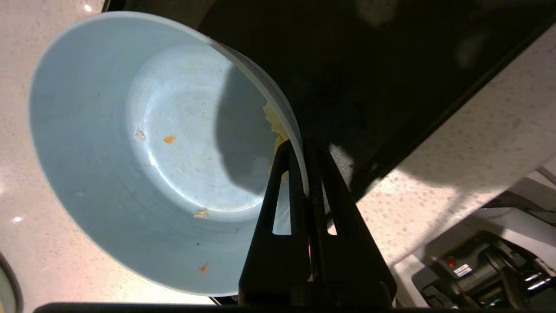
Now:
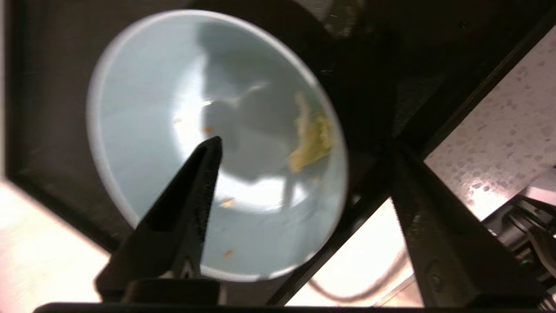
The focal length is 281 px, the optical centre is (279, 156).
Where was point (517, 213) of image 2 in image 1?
[493, 253]
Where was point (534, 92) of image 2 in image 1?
[476, 151]
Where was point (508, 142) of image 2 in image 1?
[457, 183]
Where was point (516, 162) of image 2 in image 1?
[462, 198]
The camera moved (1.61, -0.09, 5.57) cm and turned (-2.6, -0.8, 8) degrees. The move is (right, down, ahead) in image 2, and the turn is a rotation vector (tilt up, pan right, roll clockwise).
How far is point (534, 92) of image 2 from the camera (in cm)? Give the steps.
Match in image 1: (476, 151)
Lens distortion: small
With the camera's turn undone = (476, 151) rotated by (2.6, 0.8, -8) degrees = (479, 110)
Disparity in x = 479 - 534 = -55 px
Pixels from centre = 479 - 279 = 200 px
Depth = (focal length · move right - pixels from centre · move ahead) / disparity = (281 · 1.61 - 200 · 5.57) / (-55) = (452.41 - 1114) / (-55) = -661.59 / (-55) = 12.0 cm
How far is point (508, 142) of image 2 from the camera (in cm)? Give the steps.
Match in image 1: (457, 183)
Lens distortion: small
With the camera's turn undone = (457, 183) rotated by (2.6, 0.8, -8) degrees = (463, 145)
Disparity in x = 463 - 508 = -45 px
Pixels from centre = 463 - 279 = 184 px
Depth = (focal length · move right - pixels from centre · move ahead) / disparity = (281 · 1.61 - 184 · 5.57) / (-45) = (452.41 - 1024.88) / (-45) = -572.47 / (-45) = 12.7 cm
